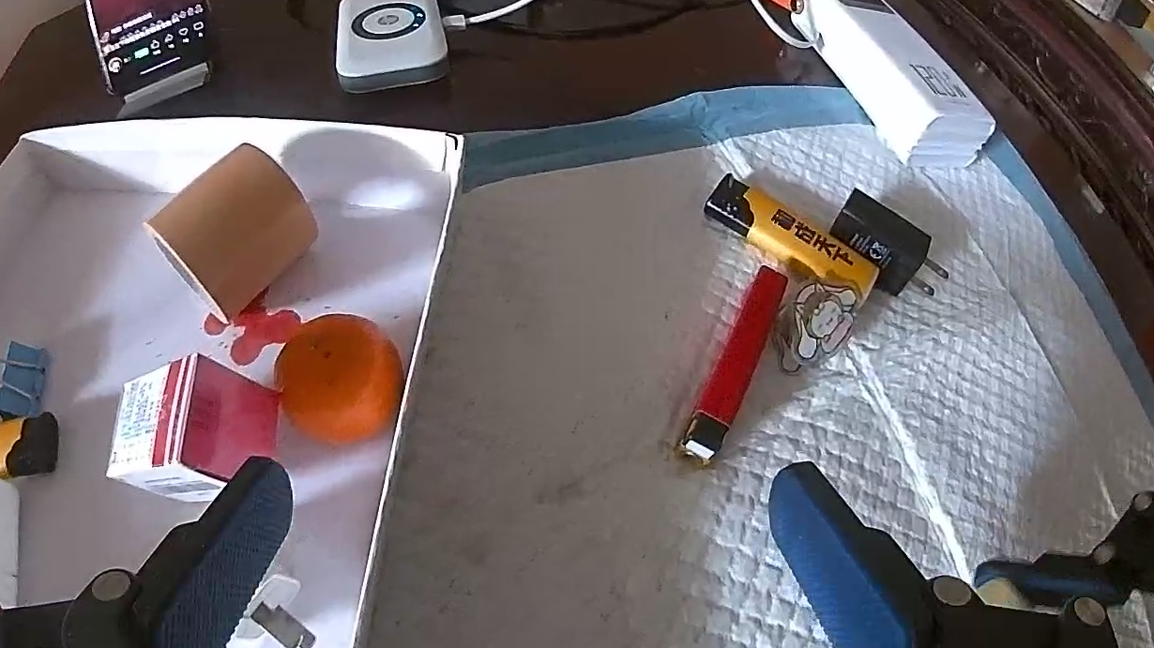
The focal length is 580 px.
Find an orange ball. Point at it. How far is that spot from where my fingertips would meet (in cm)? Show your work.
Where the fingertips would meet: at (529, 462), depth ≈ 13.1 cm
Orange ball: at (341, 378), depth ≈ 16.0 cm
Ahead = object depth - fingertip depth = 16.0 - 13.1 = 2.9 cm
Right of the fingertips ≈ -5.4 cm
Down from the fingertips ≈ -1.6 cm
Total distance = √(ahead² + right² + down²) = √(2.9² + (-5.4)² + (-1.6)²) = 6.3 cm
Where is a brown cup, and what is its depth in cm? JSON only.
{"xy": [242, 221], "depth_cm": 17.4}
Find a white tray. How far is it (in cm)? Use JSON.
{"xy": [54, 263], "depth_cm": 21.2}
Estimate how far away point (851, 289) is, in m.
0.204
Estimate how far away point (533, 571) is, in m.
0.161
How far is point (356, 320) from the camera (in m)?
0.172
